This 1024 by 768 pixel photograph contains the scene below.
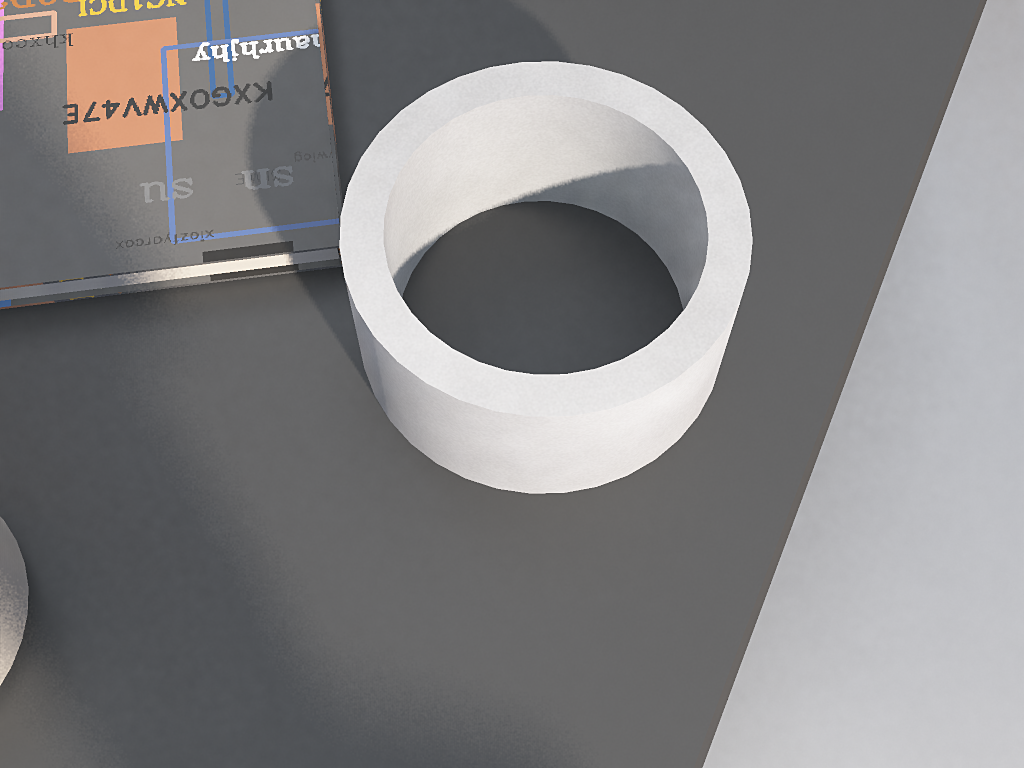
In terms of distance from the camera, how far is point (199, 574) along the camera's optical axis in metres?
0.34

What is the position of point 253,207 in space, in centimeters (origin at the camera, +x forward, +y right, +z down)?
(37.1, -6.9, -4.7)

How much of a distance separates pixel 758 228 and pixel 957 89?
860mm

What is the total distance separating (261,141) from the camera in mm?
379

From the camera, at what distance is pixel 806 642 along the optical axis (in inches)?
37.90

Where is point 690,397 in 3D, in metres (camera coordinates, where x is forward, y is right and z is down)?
(0.331, 0.042, 0.003)

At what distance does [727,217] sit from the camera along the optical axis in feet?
1.07

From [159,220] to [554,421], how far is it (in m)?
0.13

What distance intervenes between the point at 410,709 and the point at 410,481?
5.7 centimetres

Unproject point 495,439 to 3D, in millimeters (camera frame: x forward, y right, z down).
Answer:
(321, -4, 13)

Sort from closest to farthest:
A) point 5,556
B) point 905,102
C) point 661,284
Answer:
point 5,556 → point 661,284 → point 905,102

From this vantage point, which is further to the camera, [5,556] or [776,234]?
[776,234]

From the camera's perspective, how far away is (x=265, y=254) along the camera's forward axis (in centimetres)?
36.5

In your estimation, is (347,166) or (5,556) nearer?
(5,556)

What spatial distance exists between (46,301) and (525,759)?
173mm

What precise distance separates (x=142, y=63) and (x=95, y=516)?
0.13 meters

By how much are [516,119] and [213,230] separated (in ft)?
0.28

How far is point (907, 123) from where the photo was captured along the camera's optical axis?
397 mm

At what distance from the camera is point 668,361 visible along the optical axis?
31.1 cm

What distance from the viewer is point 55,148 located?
37.8cm

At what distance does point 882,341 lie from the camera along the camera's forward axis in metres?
1.06

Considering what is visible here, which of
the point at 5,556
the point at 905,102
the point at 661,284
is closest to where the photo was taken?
the point at 5,556

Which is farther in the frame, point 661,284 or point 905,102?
point 905,102
